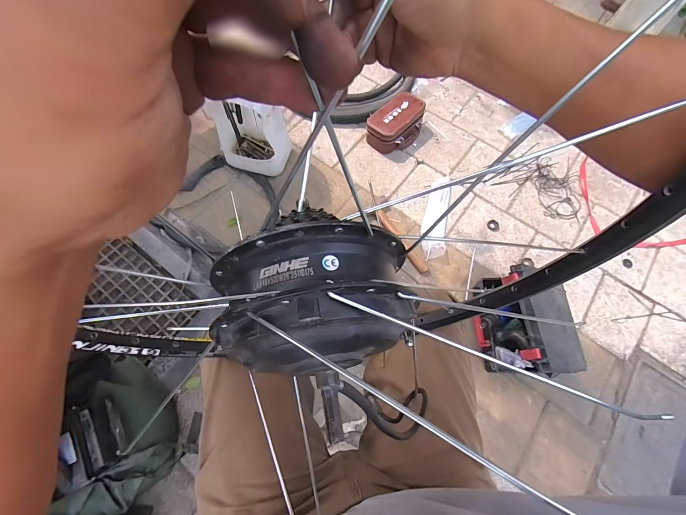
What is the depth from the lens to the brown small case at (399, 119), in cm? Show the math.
Edges: (400, 93), (400, 150)
True size parallel to the image plane ≈ 22.1 cm
Size in the image = 150 - 93 = 57 px
Focal length ≈ 310 px
Distance = focal length · true size / size in the image = 310 · 22.1 / 57 = 120.2 cm
